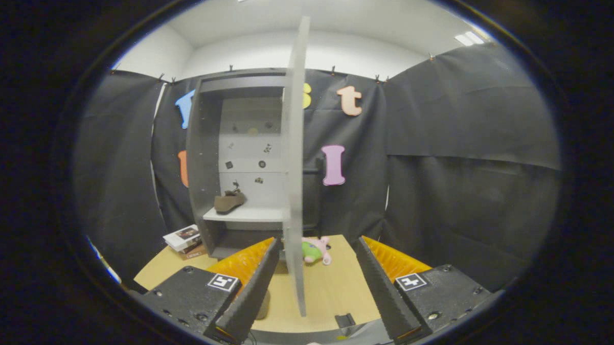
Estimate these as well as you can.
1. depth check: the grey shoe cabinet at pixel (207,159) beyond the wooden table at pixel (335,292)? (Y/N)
Y.
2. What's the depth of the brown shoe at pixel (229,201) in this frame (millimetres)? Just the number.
581
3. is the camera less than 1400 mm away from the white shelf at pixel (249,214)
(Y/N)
Y.
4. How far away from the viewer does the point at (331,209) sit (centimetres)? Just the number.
116.1
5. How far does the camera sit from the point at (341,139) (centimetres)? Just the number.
113.5
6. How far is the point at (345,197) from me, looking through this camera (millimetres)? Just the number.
1168
